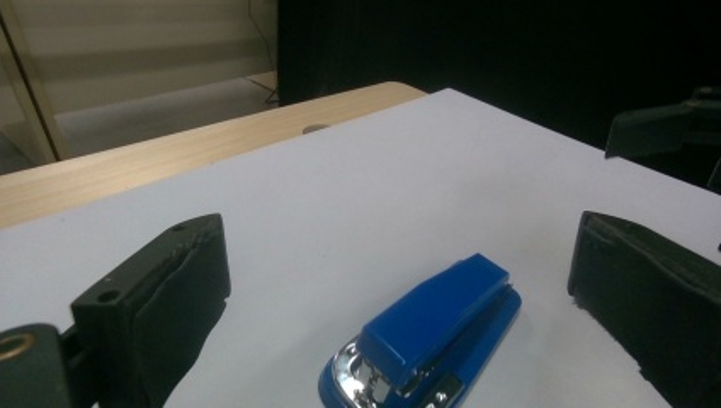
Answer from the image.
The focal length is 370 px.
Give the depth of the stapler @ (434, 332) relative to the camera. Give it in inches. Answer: 5.9
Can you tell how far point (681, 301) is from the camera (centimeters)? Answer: 6.1
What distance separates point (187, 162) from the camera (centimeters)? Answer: 34.8
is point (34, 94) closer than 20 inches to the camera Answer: Nope
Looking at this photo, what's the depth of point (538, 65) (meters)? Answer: 0.760
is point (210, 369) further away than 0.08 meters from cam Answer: Yep
